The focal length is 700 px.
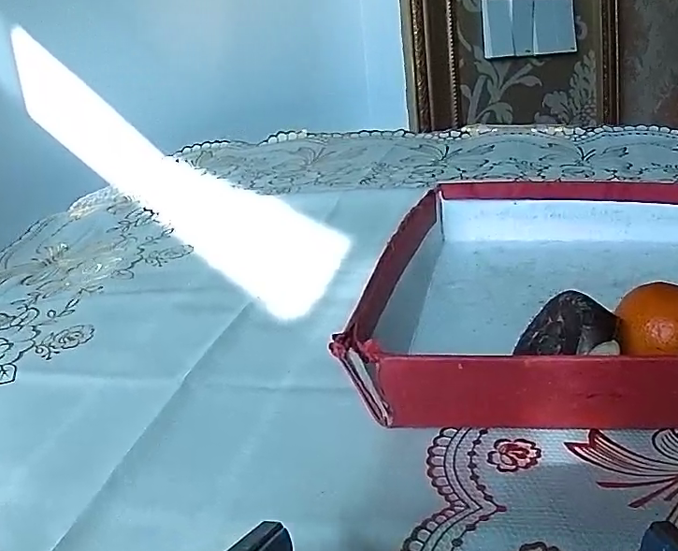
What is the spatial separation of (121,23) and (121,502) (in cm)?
71.8

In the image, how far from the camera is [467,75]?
3.086 ft

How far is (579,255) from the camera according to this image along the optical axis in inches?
14.12

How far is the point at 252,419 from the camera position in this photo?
0.26 m

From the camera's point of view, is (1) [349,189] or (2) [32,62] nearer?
(1) [349,189]

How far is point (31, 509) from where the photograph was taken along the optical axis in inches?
8.79

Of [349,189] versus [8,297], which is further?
[349,189]

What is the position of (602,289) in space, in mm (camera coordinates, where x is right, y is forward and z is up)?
(127, 323, -5)

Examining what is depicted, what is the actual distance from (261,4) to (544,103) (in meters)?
0.45

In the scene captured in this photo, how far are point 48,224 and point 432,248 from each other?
0.37 metres

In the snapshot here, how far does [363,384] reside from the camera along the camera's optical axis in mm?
233

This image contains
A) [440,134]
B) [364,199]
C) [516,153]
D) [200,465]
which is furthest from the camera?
[440,134]

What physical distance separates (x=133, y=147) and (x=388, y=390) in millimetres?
714

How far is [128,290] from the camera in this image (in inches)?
15.71

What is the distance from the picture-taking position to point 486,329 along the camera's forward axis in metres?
0.30

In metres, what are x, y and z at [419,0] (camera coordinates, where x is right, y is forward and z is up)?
(0.092, 0.860, 0.359)

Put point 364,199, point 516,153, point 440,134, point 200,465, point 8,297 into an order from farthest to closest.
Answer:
point 440,134 → point 516,153 → point 364,199 → point 8,297 → point 200,465

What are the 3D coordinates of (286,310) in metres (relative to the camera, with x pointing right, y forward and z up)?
(-0.026, 0.345, -0.017)

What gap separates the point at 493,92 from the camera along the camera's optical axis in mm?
968

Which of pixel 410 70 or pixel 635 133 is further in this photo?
pixel 410 70

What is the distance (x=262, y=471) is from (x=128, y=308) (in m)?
0.18

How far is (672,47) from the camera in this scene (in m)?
1.17

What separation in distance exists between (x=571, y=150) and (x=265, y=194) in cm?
27.0
